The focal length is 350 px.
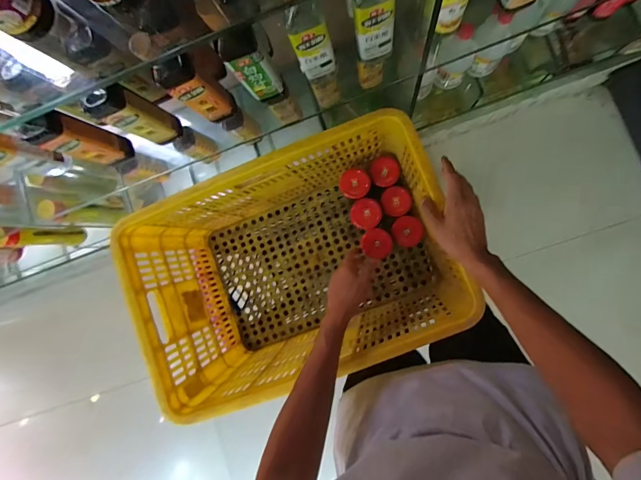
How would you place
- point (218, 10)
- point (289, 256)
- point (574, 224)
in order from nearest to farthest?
point (218, 10)
point (289, 256)
point (574, 224)

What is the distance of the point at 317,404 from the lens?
47.9 centimetres

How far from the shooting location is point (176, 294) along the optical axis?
746mm

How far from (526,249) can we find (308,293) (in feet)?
3.57

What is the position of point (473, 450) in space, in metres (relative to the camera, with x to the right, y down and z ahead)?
(0.153, 0.209, 0.357)

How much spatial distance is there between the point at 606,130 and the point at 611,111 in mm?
68

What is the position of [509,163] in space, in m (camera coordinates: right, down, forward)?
(0.812, -0.330, 1.444)

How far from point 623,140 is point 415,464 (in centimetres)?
144.6

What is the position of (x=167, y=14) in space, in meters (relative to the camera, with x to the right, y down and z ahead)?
(-0.241, -0.357, 0.537)

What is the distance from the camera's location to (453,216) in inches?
19.94

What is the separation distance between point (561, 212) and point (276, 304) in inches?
47.88

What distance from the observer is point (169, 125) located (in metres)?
0.67

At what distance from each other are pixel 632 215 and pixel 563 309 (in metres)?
0.44

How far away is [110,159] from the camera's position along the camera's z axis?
0.69 meters

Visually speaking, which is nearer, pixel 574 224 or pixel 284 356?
pixel 284 356

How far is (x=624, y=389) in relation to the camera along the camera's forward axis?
310mm

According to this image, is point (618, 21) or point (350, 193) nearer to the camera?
point (350, 193)

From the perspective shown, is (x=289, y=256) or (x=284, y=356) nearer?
(x=284, y=356)

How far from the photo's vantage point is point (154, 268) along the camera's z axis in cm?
71.1

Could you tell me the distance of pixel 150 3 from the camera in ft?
1.63

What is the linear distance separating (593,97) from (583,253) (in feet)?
1.96

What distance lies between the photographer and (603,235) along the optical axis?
4.221 ft

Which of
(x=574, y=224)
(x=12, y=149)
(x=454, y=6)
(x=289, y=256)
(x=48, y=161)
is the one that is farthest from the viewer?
(x=574, y=224)
